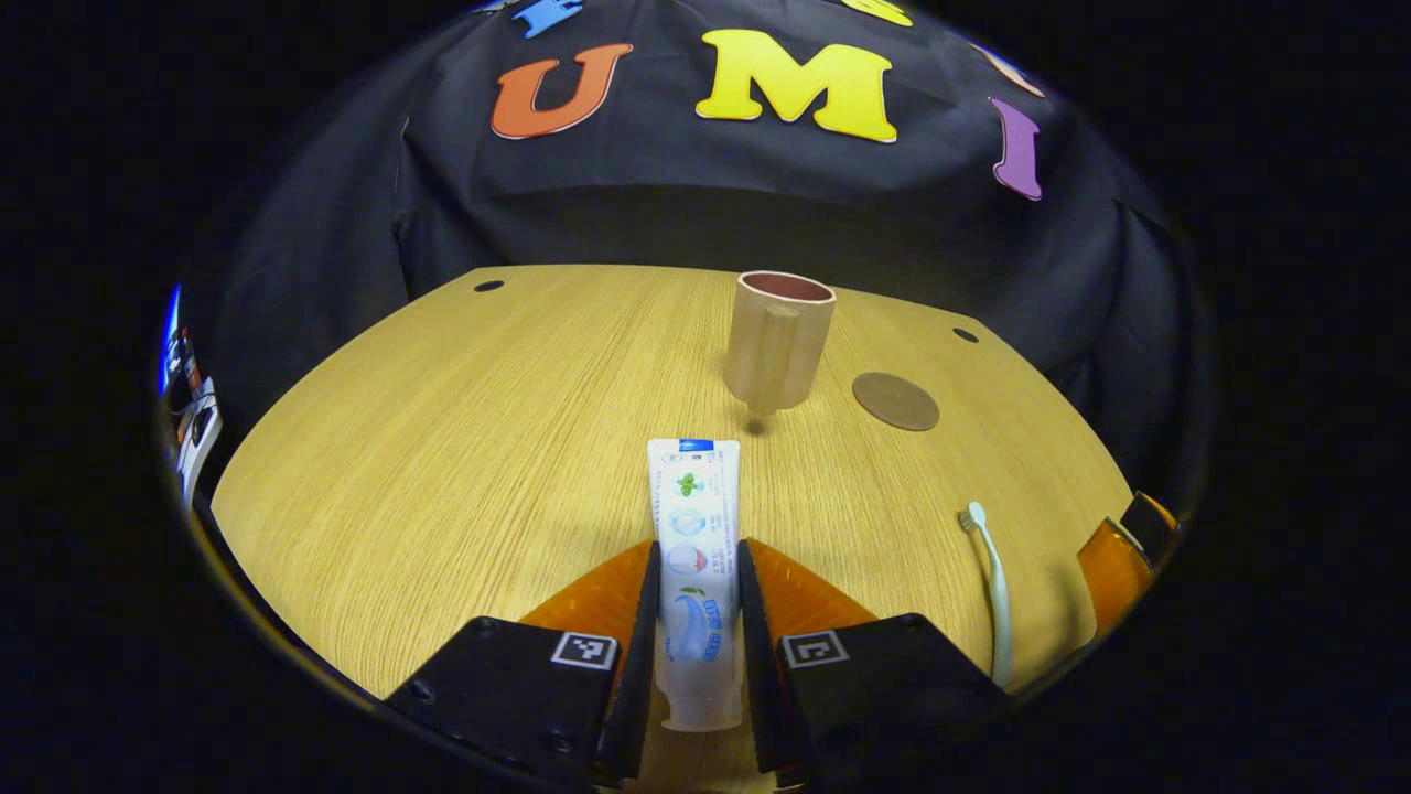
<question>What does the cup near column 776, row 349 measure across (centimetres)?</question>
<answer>6.5 centimetres</answer>
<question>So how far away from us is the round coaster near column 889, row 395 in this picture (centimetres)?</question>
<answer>28.6 centimetres</answer>
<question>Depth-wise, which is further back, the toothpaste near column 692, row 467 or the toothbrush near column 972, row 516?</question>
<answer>the toothbrush</answer>
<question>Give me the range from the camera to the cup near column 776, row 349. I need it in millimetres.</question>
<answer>194 millimetres</answer>
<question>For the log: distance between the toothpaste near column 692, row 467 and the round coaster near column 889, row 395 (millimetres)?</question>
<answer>235 millimetres</answer>
